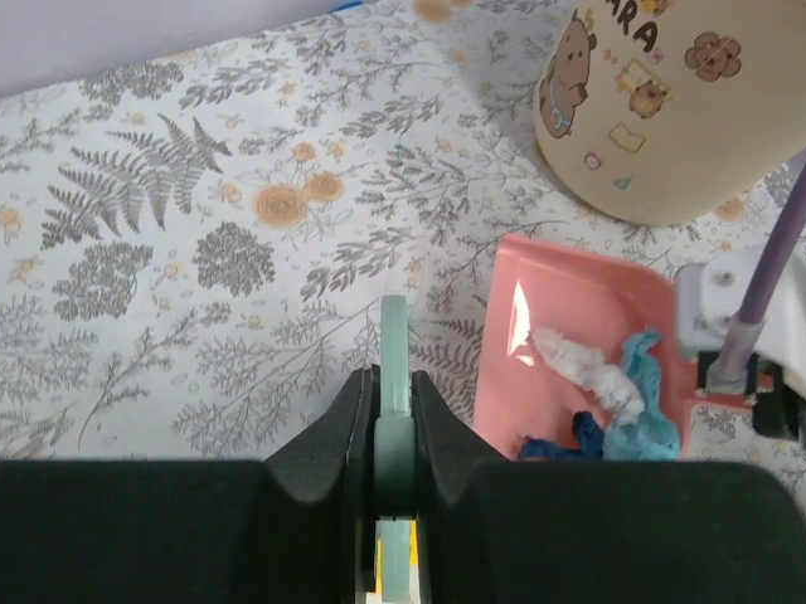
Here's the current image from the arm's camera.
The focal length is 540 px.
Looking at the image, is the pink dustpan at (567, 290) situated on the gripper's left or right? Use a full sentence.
Horizontally, the pink dustpan at (567, 290) is offset from the gripper to the right.
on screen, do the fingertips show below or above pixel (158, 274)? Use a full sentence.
The fingertips appear below pixel (158, 274) in the image.
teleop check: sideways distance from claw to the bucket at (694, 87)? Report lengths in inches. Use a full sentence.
The lateral offset of the bucket at (694, 87) from the gripper fingertips is 7.5 in to the right.
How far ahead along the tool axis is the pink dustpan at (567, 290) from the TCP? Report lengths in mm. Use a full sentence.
For the fingertips to be even with the pink dustpan at (567, 290), the arm must advance 168 mm.
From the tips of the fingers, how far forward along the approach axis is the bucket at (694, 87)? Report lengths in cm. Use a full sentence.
Along the gripper's pointing direction, the bucket at (694, 87) lies ahead of the fingertips by 25.1 cm.
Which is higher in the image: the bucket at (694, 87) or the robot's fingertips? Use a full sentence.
The bucket at (694, 87) is higher in the image.
